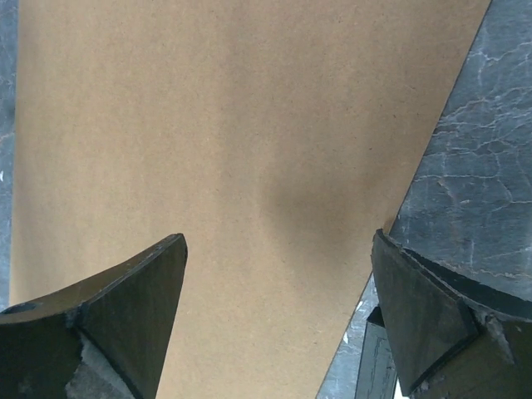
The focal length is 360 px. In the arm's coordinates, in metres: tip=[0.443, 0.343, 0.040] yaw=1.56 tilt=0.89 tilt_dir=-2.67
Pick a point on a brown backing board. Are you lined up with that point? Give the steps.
Brown backing board: at (225, 120)
Where the gripper would land, going straight down: (306, 229)
Offset right in the image ~ -0.046 m
Offset up in the image ~ 0.054 m
Image right, in the arm's axes = (cos(yaw), sin(yaw)) = (cos(1.56), sin(1.56)) = (0.011, 1.000)
Image up, in the arm's axes = (-sin(yaw), cos(yaw)) = (-1.000, 0.011)
Move = offset right * image right + offset up * image up = -0.046 * (0.011, 1.000) + 0.054 * (-1.000, 0.011) = (-0.055, -0.045) m
Target = tip + move = (0.443, 0.343) + (-0.055, -0.045) = (0.388, 0.298) m
Distance to move = sqrt((-0.055)**2 + (-0.045)**2) = 0.071 m
Lined up (within 0.02 m)? 0.071 >= 0.02, so no
